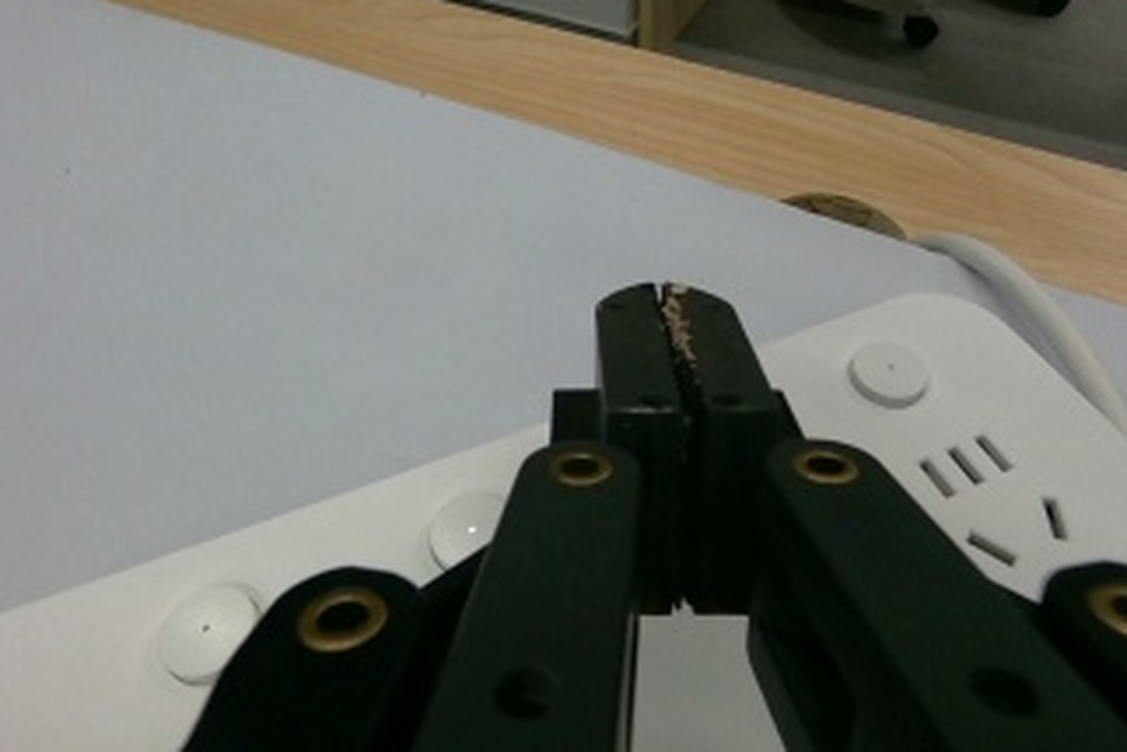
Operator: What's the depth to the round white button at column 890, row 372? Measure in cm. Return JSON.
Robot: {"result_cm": 14.6}
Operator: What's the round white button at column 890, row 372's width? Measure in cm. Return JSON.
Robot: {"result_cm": 1.3}
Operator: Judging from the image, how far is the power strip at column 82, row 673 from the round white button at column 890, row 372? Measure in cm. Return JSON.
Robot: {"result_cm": 14.4}
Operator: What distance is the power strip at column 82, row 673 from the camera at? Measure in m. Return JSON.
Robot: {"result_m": 0.113}
